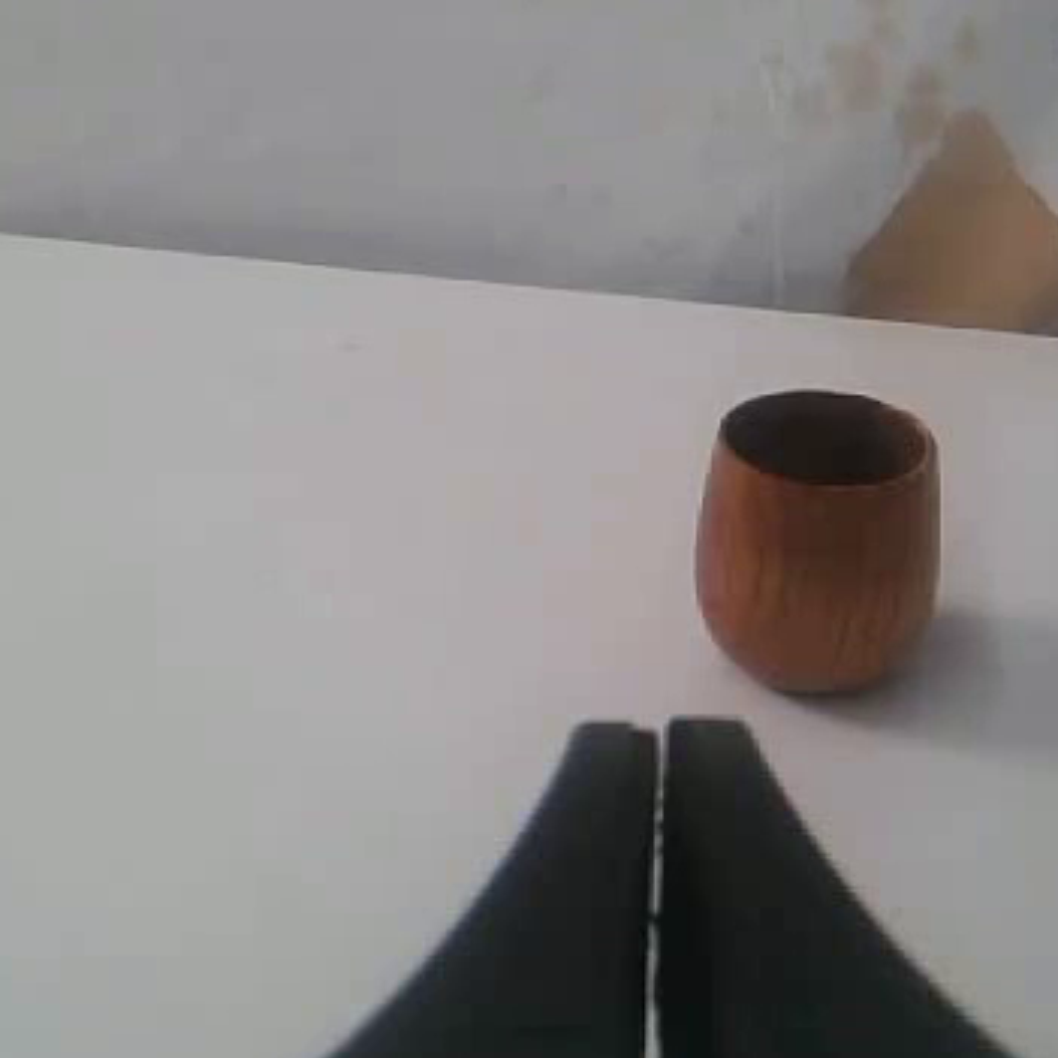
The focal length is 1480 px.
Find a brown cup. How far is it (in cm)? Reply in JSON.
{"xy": [815, 562], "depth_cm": 42.6}
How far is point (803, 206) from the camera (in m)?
0.754
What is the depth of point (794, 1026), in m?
0.074
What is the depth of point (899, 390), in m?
0.675
